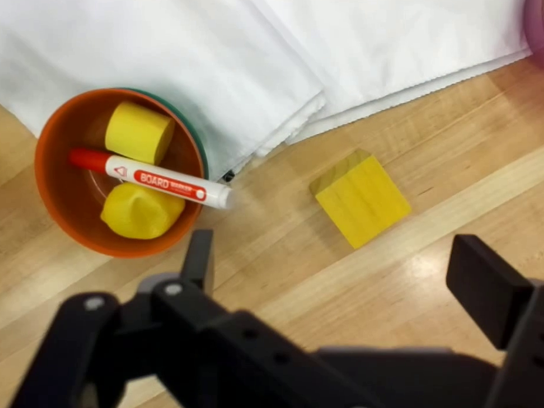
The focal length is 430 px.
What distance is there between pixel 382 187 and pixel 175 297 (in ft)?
0.754

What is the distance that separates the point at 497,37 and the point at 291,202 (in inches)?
7.92

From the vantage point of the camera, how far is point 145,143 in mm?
293

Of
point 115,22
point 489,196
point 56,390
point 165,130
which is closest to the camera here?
point 56,390

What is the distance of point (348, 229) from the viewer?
31.7 cm

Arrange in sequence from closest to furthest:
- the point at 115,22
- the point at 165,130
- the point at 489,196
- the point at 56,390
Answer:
the point at 56,390
the point at 165,130
the point at 115,22
the point at 489,196

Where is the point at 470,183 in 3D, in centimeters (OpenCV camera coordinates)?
(16.3, -1.7, 35.9)

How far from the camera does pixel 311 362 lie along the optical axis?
8.2cm

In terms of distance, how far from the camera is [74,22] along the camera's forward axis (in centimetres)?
32.8

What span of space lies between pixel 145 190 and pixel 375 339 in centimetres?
24.2

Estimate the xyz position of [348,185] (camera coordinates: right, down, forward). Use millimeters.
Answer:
(55, -13, 311)

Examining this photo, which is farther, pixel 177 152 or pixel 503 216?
pixel 503 216

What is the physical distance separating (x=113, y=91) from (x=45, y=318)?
0.234 m

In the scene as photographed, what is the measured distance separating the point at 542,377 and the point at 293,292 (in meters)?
0.304

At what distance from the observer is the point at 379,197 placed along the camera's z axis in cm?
31.2

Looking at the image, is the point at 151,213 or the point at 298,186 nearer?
the point at 151,213

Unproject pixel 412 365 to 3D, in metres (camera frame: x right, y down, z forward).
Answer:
(0.030, 0.034, 0.092)

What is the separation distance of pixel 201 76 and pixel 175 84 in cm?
2.2

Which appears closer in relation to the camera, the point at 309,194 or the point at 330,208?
the point at 330,208

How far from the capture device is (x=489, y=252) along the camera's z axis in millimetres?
143

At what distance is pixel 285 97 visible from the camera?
1.091ft

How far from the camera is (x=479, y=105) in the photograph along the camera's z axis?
0.345m

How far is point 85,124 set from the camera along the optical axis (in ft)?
1.026
